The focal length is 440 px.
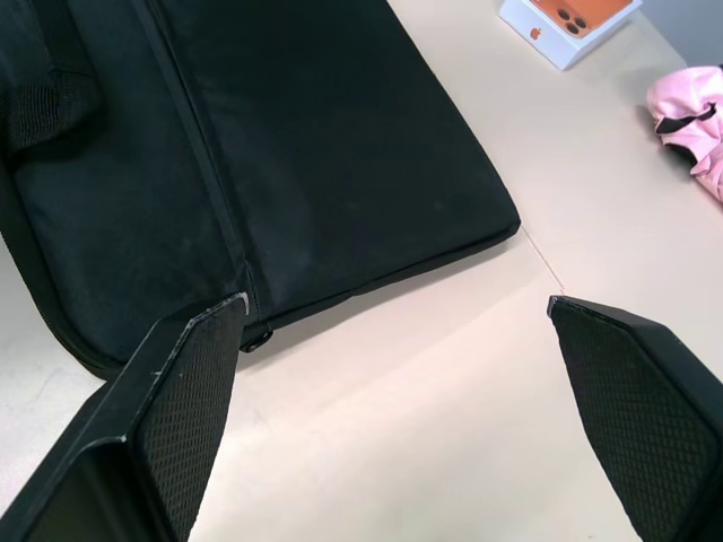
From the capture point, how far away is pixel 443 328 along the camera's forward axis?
27.0cm

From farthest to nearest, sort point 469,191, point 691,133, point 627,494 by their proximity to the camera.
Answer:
point 691,133
point 469,191
point 627,494

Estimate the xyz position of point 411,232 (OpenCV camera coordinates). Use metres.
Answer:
(0.029, -0.022, 0.249)

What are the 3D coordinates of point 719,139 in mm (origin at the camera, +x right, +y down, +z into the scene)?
(349, -129, 422)

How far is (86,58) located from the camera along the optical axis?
0.23 metres

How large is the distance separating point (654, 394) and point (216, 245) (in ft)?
0.62

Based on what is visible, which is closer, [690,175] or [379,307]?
[379,307]

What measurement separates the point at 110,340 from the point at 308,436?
4.03 inches

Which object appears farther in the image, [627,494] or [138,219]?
[138,219]

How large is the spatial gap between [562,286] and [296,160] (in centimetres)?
20.6

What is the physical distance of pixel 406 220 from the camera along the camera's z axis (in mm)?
251

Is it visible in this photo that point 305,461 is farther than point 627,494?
Yes

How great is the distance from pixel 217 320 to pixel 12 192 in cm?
17.8

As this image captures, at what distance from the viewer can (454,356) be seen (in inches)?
10.36

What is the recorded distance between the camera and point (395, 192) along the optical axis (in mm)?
258

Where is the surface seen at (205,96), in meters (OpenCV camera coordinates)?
(-0.088, -0.098, 0.246)

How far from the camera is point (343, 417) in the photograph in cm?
22.9

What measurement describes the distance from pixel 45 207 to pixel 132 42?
11.5cm

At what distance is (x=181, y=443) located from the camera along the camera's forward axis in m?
0.07

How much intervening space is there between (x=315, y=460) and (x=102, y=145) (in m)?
0.19

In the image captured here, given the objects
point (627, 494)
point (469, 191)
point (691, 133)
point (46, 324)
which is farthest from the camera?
point (691, 133)

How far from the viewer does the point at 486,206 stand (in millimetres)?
279

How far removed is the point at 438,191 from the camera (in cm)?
27.0
